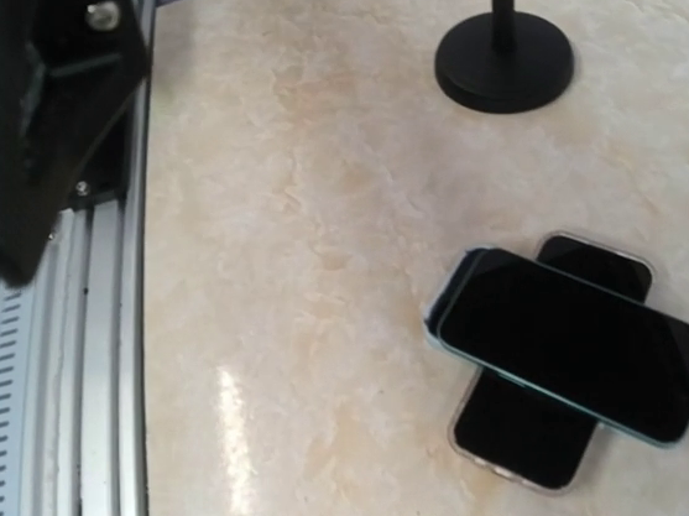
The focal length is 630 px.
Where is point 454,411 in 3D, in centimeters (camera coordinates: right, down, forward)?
(6.4, 8.9, 35.6)

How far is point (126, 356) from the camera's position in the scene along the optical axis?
420mm

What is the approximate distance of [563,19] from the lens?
515mm

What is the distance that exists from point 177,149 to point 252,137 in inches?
2.67

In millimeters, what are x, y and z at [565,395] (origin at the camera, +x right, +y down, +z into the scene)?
(117, 72, 318)

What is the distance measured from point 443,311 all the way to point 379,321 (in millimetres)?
44

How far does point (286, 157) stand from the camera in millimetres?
489

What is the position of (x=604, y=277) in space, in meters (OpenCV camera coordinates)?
(0.152, 0.011, 0.353)

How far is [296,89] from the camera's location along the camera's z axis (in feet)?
1.74

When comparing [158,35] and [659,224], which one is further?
[158,35]

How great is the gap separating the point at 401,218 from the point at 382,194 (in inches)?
0.99

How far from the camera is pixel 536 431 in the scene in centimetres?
31.9

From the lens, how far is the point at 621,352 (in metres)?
0.32

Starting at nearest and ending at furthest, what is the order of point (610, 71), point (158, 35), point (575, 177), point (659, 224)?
point (659, 224), point (575, 177), point (610, 71), point (158, 35)

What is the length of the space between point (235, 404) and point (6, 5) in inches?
13.12

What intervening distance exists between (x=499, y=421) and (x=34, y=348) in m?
0.34

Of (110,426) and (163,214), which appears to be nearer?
(110,426)

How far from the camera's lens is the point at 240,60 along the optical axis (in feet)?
1.87

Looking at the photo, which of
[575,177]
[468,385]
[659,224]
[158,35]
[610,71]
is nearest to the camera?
[468,385]

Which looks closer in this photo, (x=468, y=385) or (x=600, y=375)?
(x=600, y=375)

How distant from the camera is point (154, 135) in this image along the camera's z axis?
53.9 centimetres

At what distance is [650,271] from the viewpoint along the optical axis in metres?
0.35

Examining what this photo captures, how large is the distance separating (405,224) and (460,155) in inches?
2.82
